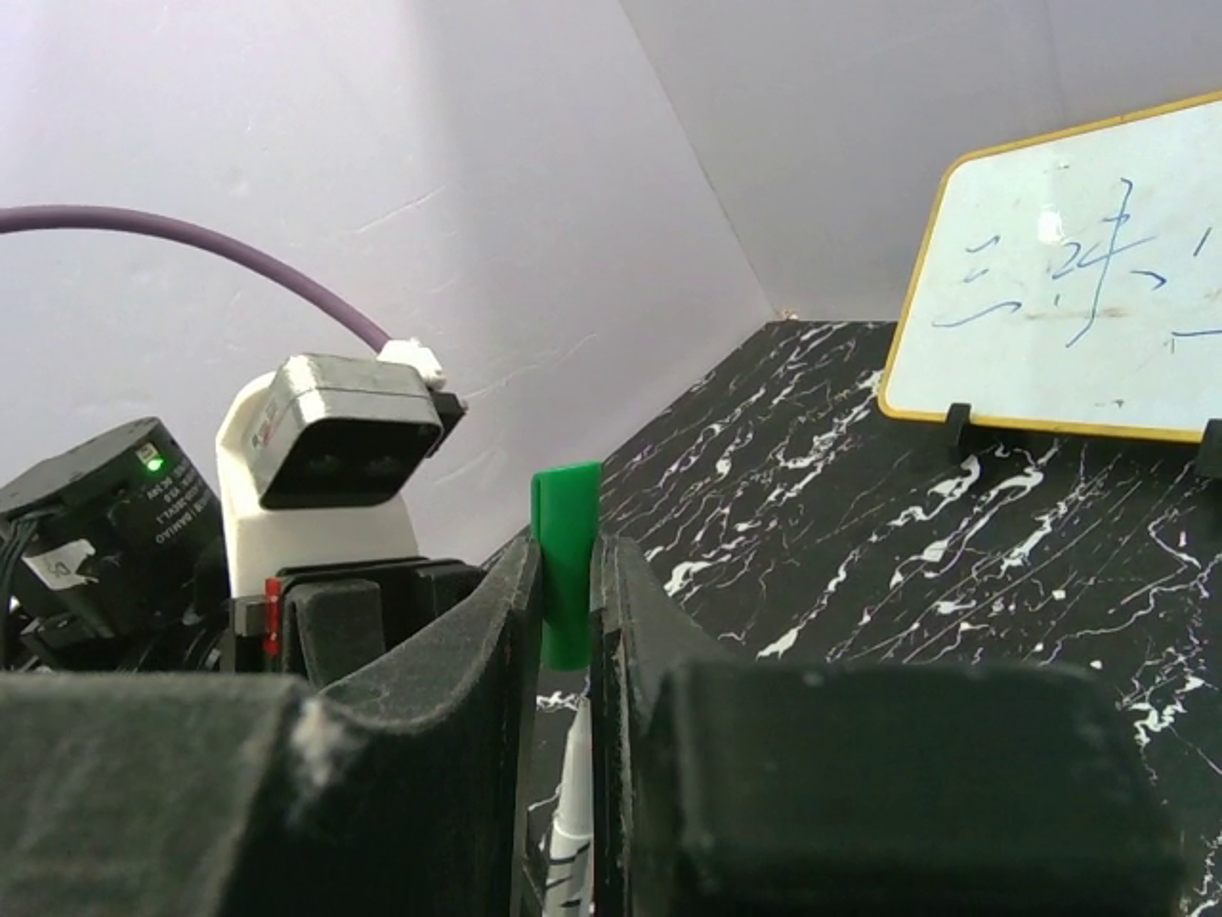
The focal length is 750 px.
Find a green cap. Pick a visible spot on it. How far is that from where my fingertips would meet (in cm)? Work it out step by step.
Where the fingertips would meet: pixel (571, 550), depth ≈ 14.9 cm
Green cap: pixel (562, 491), depth ≈ 14.2 cm
Ahead = object depth − fingertip depth = 14.2 − 14.9 = -0.7 cm
Right of the fingertips ≈ -0.1 cm
Down from the fingertips ≈ -1.2 cm
Total distance = √(ahead² + right² + down²) = √((-0.7)² + (-0.1)² + (-1.2)²) = 1.4 cm
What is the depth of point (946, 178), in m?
0.57
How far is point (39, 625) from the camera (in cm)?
24.5
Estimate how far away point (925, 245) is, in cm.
57.0
